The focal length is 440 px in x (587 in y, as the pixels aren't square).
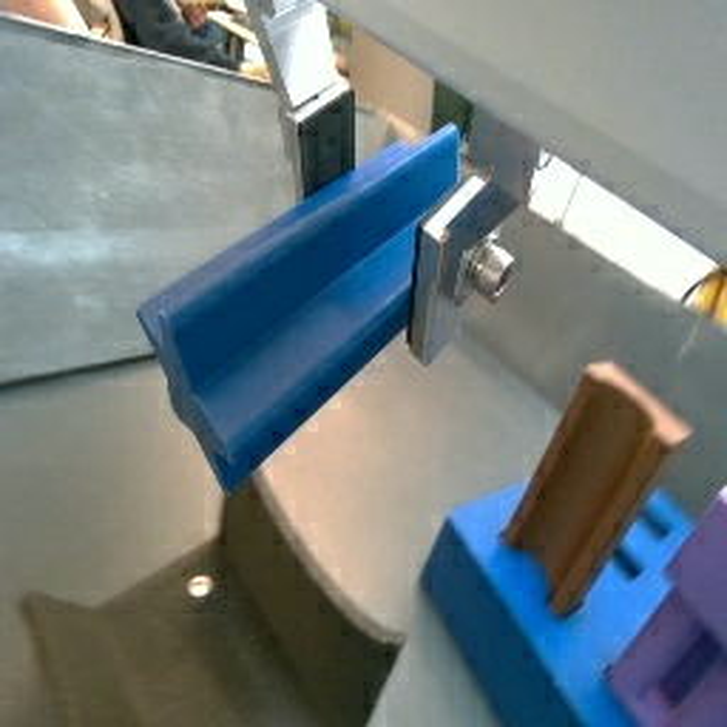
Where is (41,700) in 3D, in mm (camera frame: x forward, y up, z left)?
(194, -112, 139)

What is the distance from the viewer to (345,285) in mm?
125

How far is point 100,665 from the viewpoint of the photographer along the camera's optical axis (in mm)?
197

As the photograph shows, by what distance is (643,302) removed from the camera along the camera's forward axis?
0.482 m

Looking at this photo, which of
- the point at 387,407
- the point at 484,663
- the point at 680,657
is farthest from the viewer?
the point at 387,407

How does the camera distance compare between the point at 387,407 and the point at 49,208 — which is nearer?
the point at 49,208

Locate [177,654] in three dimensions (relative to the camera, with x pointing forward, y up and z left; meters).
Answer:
(0.217, -0.108, 0.088)

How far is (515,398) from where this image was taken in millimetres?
532

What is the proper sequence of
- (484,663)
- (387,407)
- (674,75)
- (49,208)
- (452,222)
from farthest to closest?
1. (387,407)
2. (49,208)
3. (484,663)
4. (452,222)
5. (674,75)

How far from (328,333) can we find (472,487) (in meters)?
0.312

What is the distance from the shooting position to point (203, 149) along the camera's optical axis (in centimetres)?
42.7

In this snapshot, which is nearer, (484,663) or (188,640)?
(188,640)

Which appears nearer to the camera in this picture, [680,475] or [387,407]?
[387,407]

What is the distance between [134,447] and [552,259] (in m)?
0.473

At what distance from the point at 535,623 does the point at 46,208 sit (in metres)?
0.391

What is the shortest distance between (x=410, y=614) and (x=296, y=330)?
218mm

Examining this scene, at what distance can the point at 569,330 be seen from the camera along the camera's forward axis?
0.524m

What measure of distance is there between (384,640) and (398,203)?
0.439 ft

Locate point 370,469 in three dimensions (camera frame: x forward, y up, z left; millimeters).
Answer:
(366, -66, -12)

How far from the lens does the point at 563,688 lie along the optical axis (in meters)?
0.222

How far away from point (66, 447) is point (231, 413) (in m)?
0.245

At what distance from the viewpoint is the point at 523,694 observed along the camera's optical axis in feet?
0.786

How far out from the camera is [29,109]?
329 mm
